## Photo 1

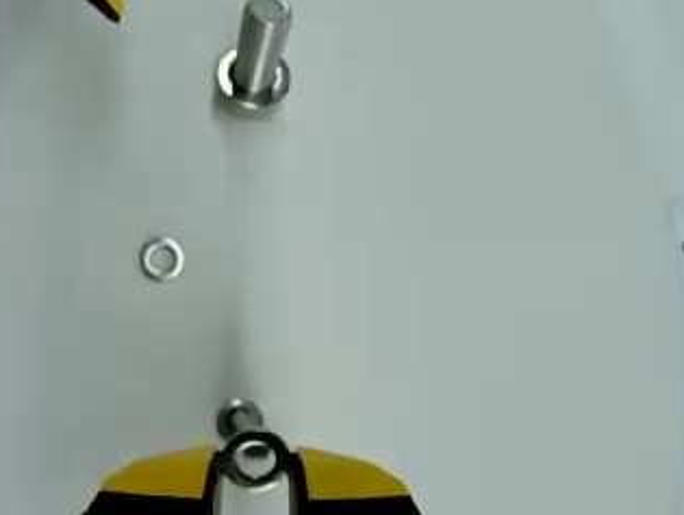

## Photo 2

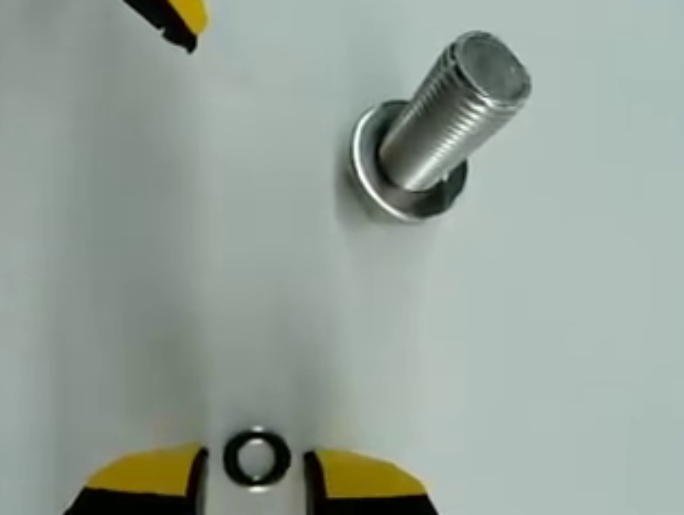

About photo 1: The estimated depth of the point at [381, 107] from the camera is 24.5cm.
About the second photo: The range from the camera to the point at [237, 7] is 14.8cm.
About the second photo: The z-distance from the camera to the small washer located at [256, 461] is 12.2cm.
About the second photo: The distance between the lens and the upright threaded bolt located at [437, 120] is 9.6cm.
